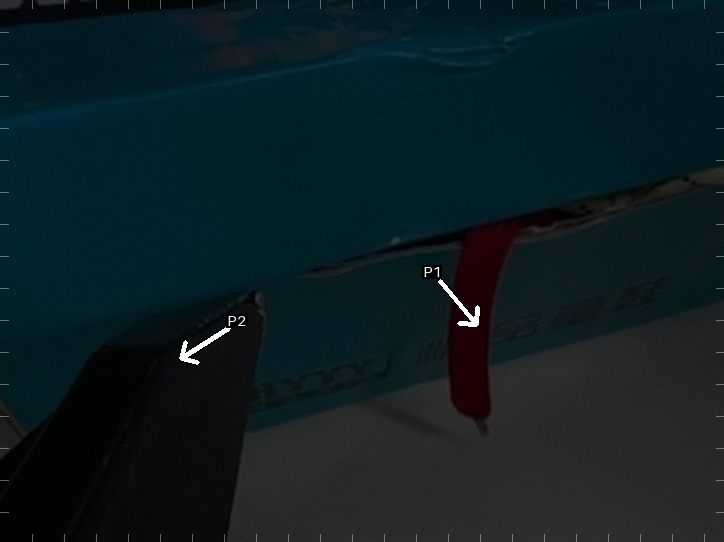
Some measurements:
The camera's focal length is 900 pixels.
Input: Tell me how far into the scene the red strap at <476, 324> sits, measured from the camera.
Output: Approximately 193 mm.
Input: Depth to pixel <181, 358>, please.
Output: Approximately 83 mm.
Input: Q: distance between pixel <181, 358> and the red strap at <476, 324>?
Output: Approximately 118 mm.
